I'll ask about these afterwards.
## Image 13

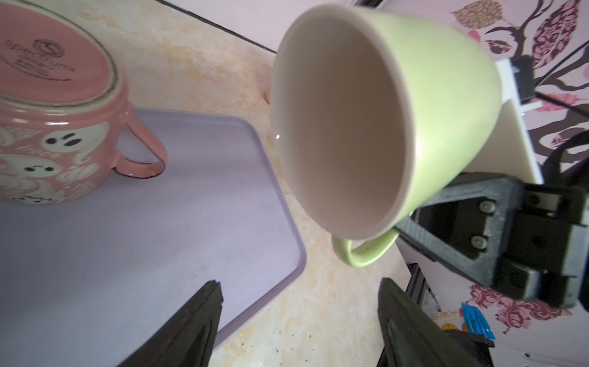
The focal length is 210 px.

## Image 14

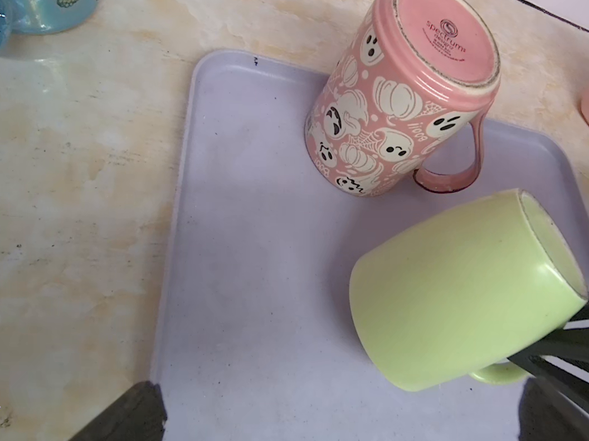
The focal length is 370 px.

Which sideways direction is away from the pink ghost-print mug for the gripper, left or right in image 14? Left
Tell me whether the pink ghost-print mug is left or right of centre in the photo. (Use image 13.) Left
